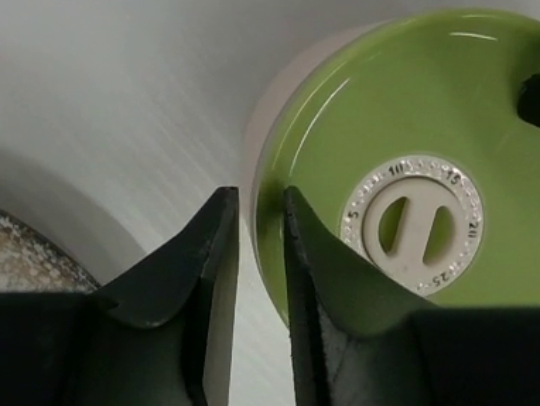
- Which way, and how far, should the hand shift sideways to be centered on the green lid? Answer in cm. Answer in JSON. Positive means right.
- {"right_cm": 4.0}
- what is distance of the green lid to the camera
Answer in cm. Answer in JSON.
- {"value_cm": 15.1}
